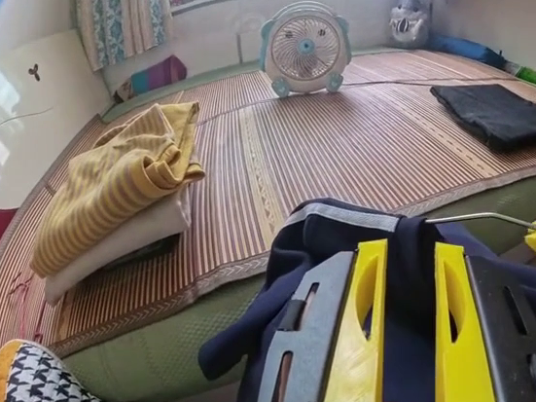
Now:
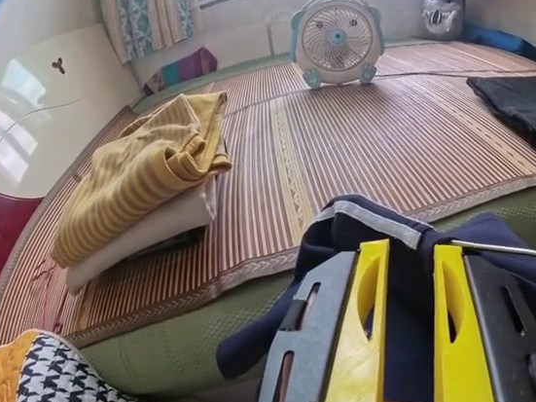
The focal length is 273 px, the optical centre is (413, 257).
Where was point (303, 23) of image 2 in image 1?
[273, 33]
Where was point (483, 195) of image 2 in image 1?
[445, 197]
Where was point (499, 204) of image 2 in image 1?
[460, 206]
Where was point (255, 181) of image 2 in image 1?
[227, 188]
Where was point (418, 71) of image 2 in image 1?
[384, 80]
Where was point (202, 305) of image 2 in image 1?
[179, 310]
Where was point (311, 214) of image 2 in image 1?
[282, 219]
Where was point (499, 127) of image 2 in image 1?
[460, 133]
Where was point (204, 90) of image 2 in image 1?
[174, 98]
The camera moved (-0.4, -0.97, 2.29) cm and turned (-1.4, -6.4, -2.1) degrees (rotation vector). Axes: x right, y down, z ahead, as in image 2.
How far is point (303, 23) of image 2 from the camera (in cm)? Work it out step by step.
In image 1: (273, 33)
Lens distortion: too large to triangulate
Estimated depth ~ 56.6 cm
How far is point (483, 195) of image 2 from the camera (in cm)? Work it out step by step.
In image 1: (445, 197)
Lens distortion: small
Without the rotation = (445, 197) rotated by (1.4, 6.4, 2.1) degrees = (479, 190)
Shift in y = 190 - 195 = -5 px, too small to triangulate
Estimated depth ~ 41.1 cm
